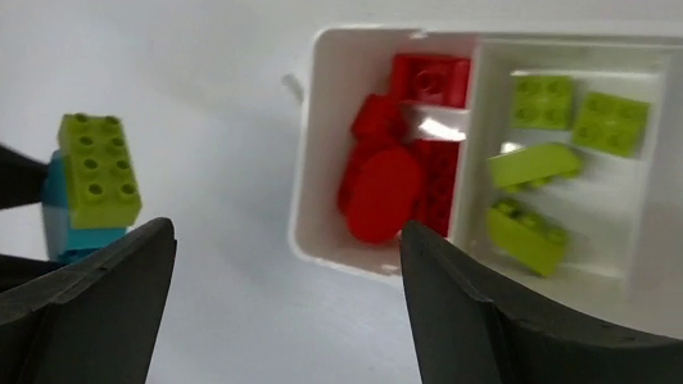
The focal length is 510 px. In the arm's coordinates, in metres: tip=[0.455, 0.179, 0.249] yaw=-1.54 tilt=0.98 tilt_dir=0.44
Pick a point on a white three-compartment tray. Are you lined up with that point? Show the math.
White three-compartment tray: at (632, 270)
Going straight down, the gripper lands at: (458, 193)
Offset right in the picture ≈ 0.097 m
Offset up in the picture ≈ -0.044 m
Picture right, in the arm's axes = (cos(yaw), sin(yaw)) = (cos(-1.54), sin(-1.54)) = (0.031, -1.000)
Picture up, in the arm's axes = (-sin(yaw), cos(yaw)) = (1.000, 0.031)
Move = offset right · picture right + offset up · picture up = 0.097 · (0.031, -1.000) + (-0.044) · (1.000, 0.031) = (-0.041, -0.098) m
New position = tip + move = (0.455, 0.179) + (-0.041, -0.098) = (0.414, 0.081) m
Length of the move = √((-0.041)² + (-0.098)²) = 0.106 m
Lined up (within 0.02 m)? 0.106 ≥ 0.02, so no
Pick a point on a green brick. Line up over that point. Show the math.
Green brick: at (102, 184)
Going straight down, the gripper lands at: (458, 193)
Offset right in the picture ≈ -0.144 m
Offset up in the picture ≈ 0.008 m
Picture right, in the arm's axes = (cos(yaw), sin(yaw)) = (cos(-1.54), sin(-1.54)) = (0.031, -1.000)
Picture up, in the arm's axes = (-sin(yaw), cos(yaw)) = (1.000, 0.031)
Move = offset right · picture right + offset up · picture up = -0.144 · (0.031, -1.000) + 0.008 · (1.000, 0.031) = (0.004, 0.144) m
New position = tip + move = (0.455, 0.179) + (0.004, 0.144) = (0.459, 0.323) m
Length of the move = √(0.004² + 0.144²) = 0.144 m
Lined up before the move (within 0.02 m)? 0.144 ≥ 0.02, so no
